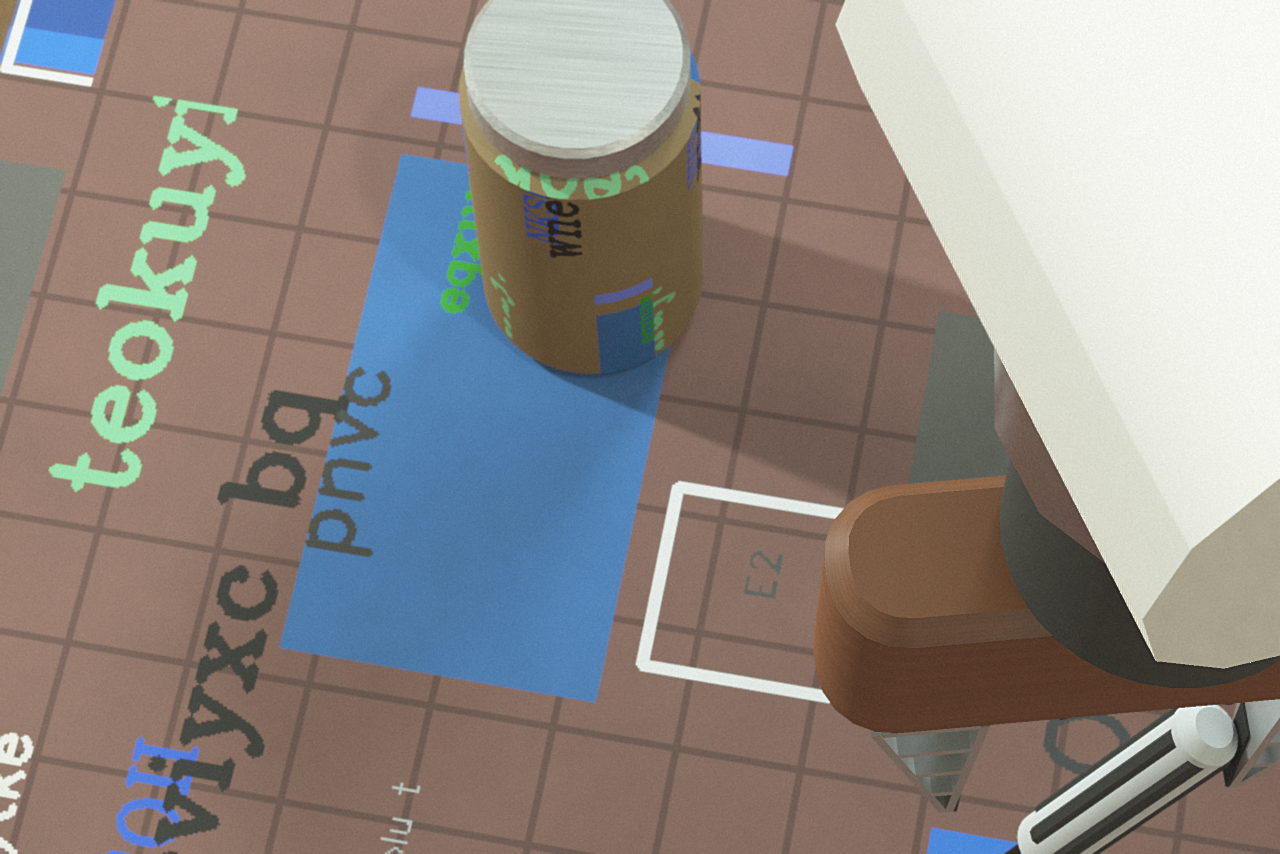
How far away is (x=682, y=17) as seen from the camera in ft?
3.70

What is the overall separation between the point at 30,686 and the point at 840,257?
26.9 centimetres

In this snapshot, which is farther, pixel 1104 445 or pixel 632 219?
pixel 632 219

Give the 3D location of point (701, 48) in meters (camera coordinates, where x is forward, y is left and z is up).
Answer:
(1.124, -0.019, 0.116)

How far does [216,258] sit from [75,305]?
1.73 inches

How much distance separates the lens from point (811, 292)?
42.85 inches

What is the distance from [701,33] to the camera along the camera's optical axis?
1.13 meters

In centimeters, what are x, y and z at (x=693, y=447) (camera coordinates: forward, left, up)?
(106.8, -1.6, -0.6)

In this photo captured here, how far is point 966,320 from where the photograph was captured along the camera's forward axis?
108.3 centimetres

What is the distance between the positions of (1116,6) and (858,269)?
21.51 inches

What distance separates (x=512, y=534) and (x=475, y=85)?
0.499 ft

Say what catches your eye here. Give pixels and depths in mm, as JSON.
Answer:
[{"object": "jar", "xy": [585, 176], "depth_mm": 967}]

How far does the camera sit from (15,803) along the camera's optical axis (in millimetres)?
1028

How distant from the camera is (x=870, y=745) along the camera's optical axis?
102.9 centimetres

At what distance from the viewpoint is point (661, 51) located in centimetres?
96.9

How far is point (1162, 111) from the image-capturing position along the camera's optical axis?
1.766 ft

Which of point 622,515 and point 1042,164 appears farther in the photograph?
point 622,515

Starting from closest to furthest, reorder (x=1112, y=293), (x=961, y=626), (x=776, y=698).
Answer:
1. (x=1112, y=293)
2. (x=961, y=626)
3. (x=776, y=698)
